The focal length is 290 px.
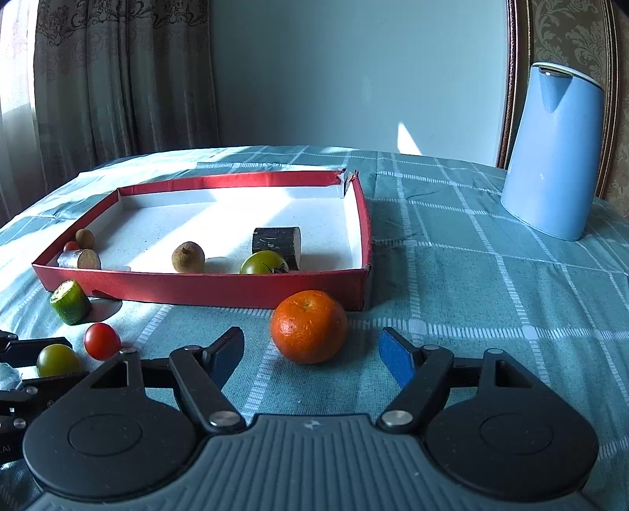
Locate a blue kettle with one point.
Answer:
(554, 151)

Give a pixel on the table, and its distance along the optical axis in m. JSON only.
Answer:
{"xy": [491, 275], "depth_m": 0.228}

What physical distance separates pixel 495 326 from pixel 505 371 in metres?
0.13

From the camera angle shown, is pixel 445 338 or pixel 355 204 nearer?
pixel 445 338

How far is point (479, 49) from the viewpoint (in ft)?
2.15

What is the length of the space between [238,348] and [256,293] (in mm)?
75

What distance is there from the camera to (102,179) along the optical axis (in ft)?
1.69

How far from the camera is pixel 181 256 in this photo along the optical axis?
22.1 centimetres

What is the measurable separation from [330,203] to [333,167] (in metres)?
0.17

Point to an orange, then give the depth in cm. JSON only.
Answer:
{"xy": [309, 331], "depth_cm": 15.2}

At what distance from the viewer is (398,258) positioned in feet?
0.82

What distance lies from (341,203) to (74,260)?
29.1 cm

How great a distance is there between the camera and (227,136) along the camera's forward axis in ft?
4.27

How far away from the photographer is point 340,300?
0.20 metres

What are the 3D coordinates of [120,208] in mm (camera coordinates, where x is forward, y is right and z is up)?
(350, -271, 76)

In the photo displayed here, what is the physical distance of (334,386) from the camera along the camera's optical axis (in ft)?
0.50

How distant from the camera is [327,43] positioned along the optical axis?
0.89 meters

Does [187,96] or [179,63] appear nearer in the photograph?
[179,63]

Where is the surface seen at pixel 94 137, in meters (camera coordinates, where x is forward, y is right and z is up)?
(0.770, -0.775, 0.444)

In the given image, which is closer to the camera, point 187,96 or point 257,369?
point 257,369
